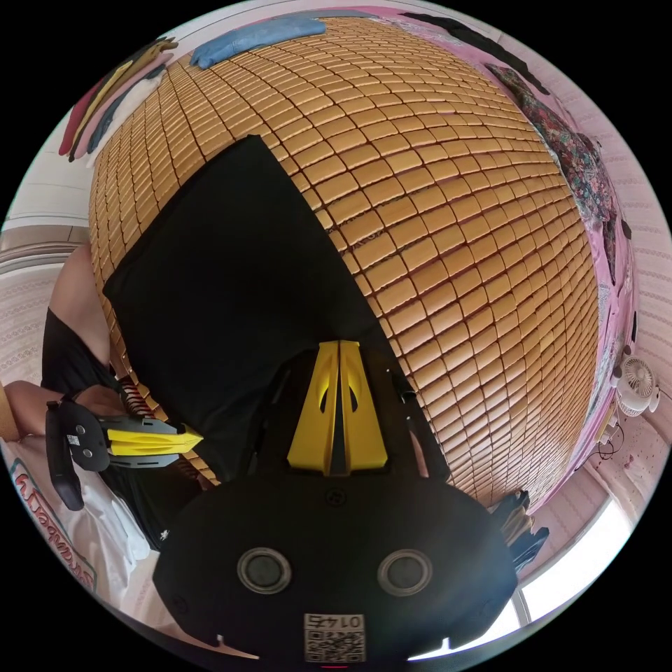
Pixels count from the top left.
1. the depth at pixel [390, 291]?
Depth: 0.169 meters.
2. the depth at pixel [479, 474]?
Depth: 0.229 meters.
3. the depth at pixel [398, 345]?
Depth: 0.182 meters.
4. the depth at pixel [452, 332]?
Depth: 0.179 meters.
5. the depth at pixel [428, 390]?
Depth: 0.193 meters.
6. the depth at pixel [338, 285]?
Depth: 0.158 meters.
